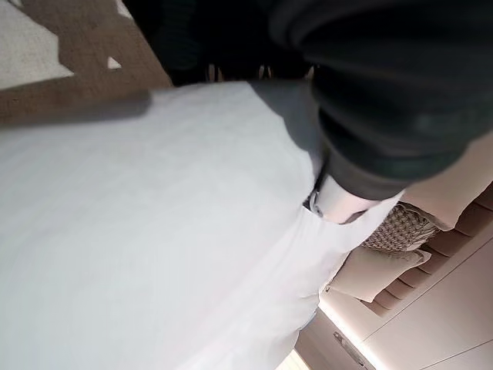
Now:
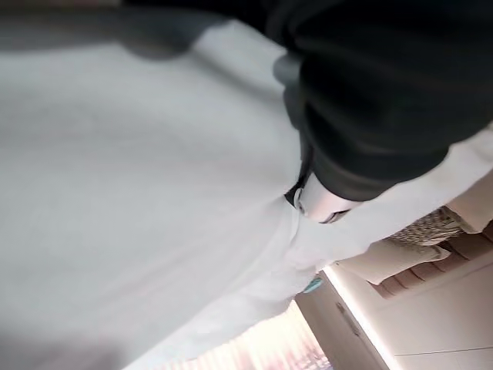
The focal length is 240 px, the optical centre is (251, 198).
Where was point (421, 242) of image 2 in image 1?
[405, 248]
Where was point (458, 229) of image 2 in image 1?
[434, 229]
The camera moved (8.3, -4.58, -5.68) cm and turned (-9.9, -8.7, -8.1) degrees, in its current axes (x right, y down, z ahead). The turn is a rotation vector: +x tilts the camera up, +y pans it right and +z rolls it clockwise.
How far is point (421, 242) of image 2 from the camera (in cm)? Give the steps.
In image 1: (405, 248)
Lens distortion: small
Corrected for the turn = (405, 248) rotated by (9.9, 8.7, 8.1) degrees = (450, 235)
Disparity in x = 450 − 421 = 29 px
Pixels from centre = 450 − 251 = 199 px
Depth = (focal length × move right − pixels from centre × move ahead) ÷ disparity = (240 × 8.3 − 199 × (-5.68)) ÷ 29 = (1992 − (-1130.32)) ÷ 29 = 3122.32 ÷ 29 = 107.7 cm
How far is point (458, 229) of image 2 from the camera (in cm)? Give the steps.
In image 1: (434, 229)
Lens distortion: small
Corrected for the turn = (434, 229) rotated by (9.9, 8.7, 8.1) degrees = (491, 220)
Disparity in x = 491 − 458 = 33 px
Pixels from centre = 491 − 251 = 240 px
Depth = (focal length × move right − pixels from centre × move ahead) ÷ disparity = (240 × 8.3 − 240 × (-5.68)) ÷ 33 = (1992 − (-1363.2)) ÷ 33 = 3355.2 ÷ 33 = 101.7 cm
